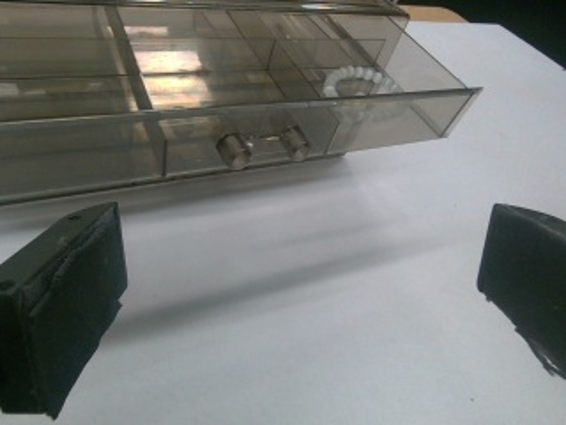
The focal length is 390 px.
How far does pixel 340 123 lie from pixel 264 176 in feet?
0.35

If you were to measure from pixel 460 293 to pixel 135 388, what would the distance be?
184 mm

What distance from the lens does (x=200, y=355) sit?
170mm

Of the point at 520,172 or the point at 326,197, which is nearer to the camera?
the point at 326,197

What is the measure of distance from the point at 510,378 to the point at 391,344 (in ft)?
0.21

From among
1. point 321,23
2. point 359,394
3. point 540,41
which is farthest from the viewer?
point 540,41

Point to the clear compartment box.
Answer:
(152, 98)

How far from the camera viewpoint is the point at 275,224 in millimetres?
231

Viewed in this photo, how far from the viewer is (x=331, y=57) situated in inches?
8.55

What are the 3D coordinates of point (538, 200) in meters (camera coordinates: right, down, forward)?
(0.203, -0.009, 0.315)

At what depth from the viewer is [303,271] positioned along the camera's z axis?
214 millimetres

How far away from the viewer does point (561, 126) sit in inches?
16.44

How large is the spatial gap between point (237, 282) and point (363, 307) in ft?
0.22

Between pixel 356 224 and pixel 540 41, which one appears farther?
pixel 540 41

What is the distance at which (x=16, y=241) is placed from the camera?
0.598ft

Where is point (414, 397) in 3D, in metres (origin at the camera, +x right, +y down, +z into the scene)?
(0.061, 0.086, 0.181)

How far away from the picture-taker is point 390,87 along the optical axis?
216mm

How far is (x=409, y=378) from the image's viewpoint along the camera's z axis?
0.19 m
